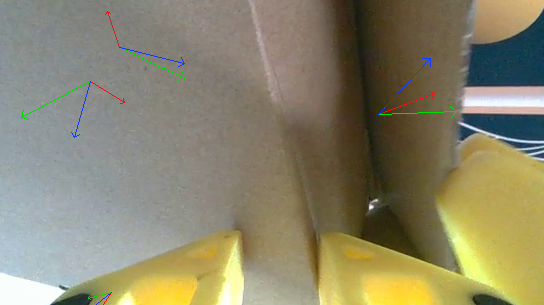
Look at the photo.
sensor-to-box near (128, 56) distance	73 mm
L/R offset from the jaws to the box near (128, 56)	left 27 mm
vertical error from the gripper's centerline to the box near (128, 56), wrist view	up 47 mm
